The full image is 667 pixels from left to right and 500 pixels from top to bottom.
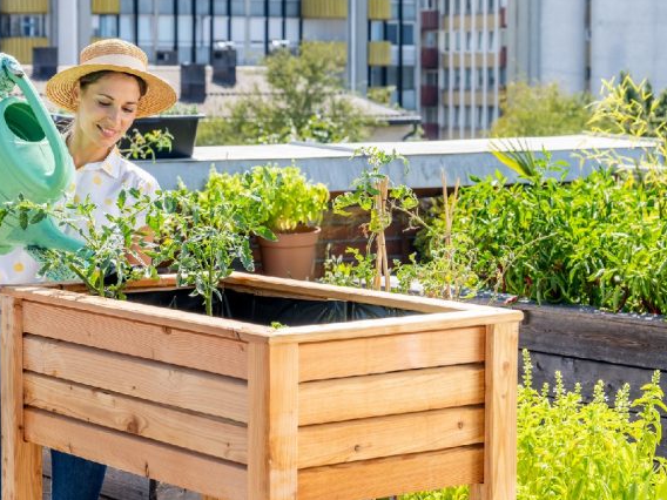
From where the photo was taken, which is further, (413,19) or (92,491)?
(413,19)

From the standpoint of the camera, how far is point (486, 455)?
2.89 metres

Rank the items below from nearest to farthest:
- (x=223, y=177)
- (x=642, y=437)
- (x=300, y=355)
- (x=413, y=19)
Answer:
(x=300, y=355) < (x=642, y=437) < (x=223, y=177) < (x=413, y=19)

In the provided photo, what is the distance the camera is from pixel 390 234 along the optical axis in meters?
7.54

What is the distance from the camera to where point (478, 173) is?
7.87m

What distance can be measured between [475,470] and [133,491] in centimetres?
128

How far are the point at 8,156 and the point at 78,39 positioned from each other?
214ft

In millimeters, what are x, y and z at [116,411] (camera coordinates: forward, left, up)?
(2942, 392, -292)

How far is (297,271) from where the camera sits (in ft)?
21.7

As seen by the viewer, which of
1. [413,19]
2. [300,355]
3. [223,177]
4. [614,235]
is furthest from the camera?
[413,19]

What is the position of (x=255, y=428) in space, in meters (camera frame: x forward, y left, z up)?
(2.60, 0.12, -0.29)

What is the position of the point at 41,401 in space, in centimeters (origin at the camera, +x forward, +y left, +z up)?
(315, 57, -29)

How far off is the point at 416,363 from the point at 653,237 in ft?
6.63

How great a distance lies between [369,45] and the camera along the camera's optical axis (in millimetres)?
75367

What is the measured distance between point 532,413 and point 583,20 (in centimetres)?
7425

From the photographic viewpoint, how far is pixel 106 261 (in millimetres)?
3197

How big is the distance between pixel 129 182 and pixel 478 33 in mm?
77660

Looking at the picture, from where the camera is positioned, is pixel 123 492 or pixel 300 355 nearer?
pixel 300 355

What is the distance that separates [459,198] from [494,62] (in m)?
75.3

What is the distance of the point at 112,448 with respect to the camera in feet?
9.72

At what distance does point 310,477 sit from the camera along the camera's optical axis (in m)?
2.66

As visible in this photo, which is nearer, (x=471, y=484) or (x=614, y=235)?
(x=471, y=484)

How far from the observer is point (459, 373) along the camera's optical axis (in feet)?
9.36
